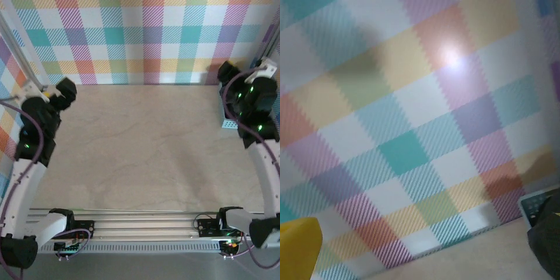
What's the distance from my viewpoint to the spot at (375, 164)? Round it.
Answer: Approximately 51 cm
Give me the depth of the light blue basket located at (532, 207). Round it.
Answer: Approximately 49 cm
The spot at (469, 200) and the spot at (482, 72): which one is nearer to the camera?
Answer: The spot at (482, 72)
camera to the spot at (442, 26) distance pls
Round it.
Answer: Approximately 40 cm
